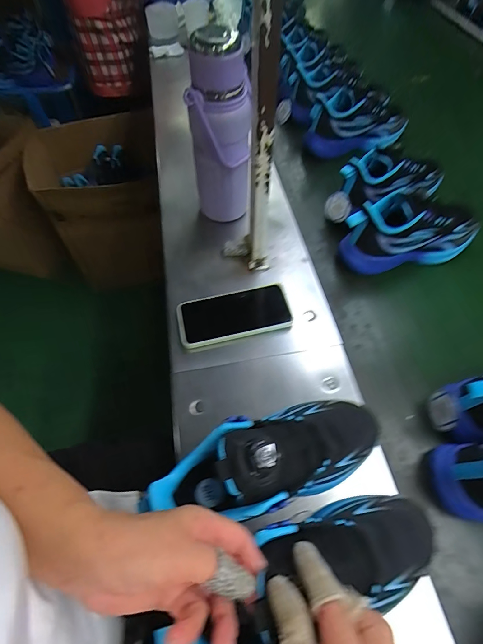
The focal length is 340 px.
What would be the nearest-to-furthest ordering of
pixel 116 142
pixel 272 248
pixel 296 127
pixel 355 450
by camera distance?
pixel 355 450 < pixel 272 248 < pixel 296 127 < pixel 116 142

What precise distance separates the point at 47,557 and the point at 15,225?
1330 millimetres

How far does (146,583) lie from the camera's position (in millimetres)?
206

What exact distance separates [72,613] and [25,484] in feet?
0.334

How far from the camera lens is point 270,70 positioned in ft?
1.105

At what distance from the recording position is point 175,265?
0.580 m

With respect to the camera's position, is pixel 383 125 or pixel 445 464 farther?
pixel 383 125

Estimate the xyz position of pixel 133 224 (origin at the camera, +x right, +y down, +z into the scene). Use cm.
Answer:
(-34.5, -31.2, 107.9)

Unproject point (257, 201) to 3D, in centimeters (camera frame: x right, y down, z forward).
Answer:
(2.1, -16.5, 46.2)

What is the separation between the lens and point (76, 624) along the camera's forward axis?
24.0 centimetres

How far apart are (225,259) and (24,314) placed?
1463 mm

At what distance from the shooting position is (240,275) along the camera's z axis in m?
0.545

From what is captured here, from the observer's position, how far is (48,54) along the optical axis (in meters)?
0.976

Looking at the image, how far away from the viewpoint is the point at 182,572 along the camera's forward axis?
0.210 meters

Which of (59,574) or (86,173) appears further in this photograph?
(86,173)

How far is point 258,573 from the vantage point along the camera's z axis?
24.8 centimetres

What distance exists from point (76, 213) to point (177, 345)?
79.7 centimetres

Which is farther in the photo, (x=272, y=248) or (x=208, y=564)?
(x=272, y=248)

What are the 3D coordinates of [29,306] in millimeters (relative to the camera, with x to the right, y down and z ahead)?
(-1002, -71, 1594)

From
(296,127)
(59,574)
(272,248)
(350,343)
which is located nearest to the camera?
(59,574)

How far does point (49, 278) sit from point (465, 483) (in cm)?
162.3

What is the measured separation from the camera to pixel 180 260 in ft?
1.929

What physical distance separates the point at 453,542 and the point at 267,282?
392 millimetres
